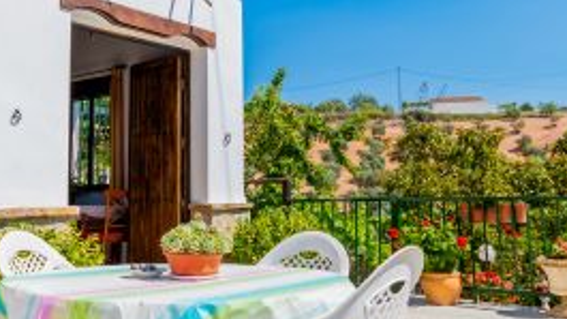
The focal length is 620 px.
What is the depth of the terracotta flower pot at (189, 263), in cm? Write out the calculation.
Endpoints: (165, 261), (221, 263)
Physical span ≈ 21.9 cm
Span in the image = √((221 − 165)² + (263 − 261)²) = 56 px
Distance = focal length × physical span ÷ span in the image = 620 × 21.9 ÷ 56 = 242.5 cm
